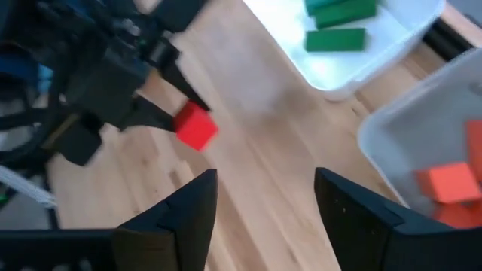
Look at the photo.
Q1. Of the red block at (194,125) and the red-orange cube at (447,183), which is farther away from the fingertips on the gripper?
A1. The red-orange cube

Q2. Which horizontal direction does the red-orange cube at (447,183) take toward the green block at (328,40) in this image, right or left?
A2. Left

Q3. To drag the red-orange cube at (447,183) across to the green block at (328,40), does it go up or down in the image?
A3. Up

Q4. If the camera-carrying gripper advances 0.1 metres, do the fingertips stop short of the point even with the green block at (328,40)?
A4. Yes

